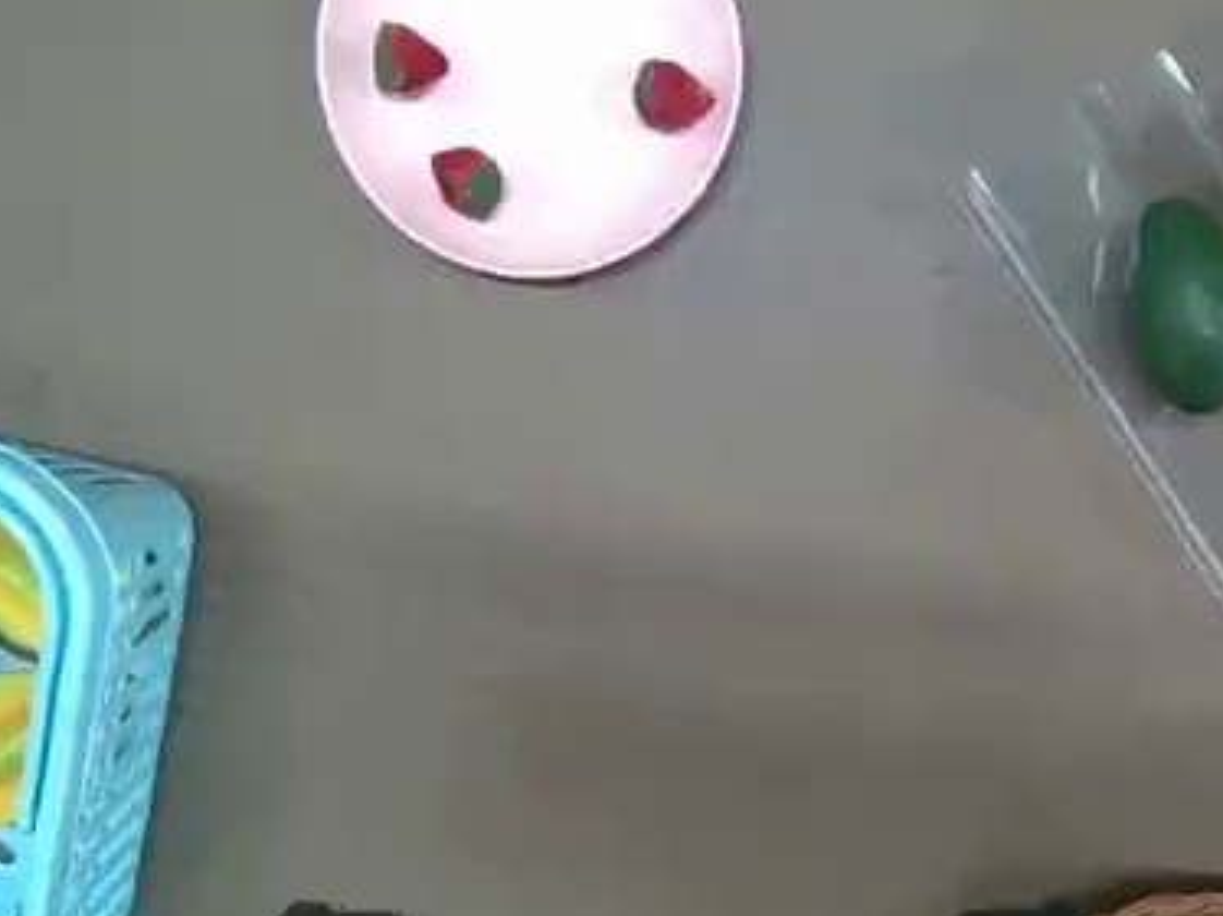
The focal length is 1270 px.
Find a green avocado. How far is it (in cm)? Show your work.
Location: (1191, 305)
Edges: (1191, 201), (1191, 413)
Size in the image = 413 − 201 = 212 px
Real size ≈ 9.6 cm
Depth = focal length × real size ÷ size in the image = 1270 × 9.6 ÷ 212 = 57.5 cm
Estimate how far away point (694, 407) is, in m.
0.642
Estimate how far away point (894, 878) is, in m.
0.688
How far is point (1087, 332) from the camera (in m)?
0.641
